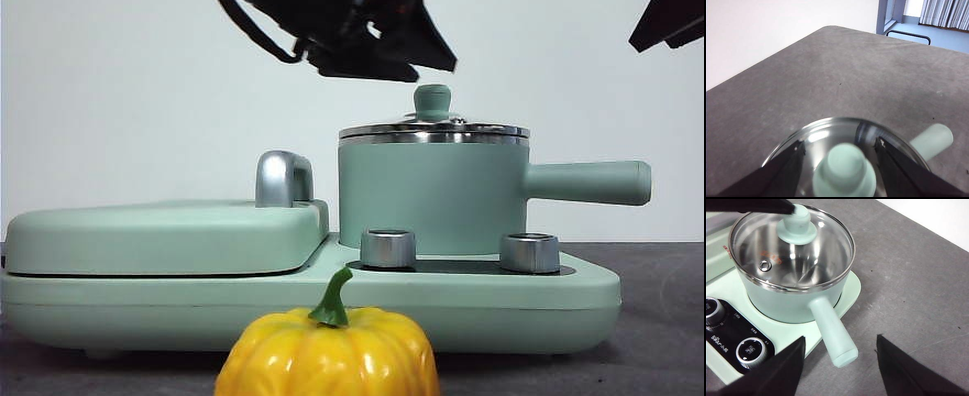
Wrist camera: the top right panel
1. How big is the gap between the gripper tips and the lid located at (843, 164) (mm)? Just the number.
21
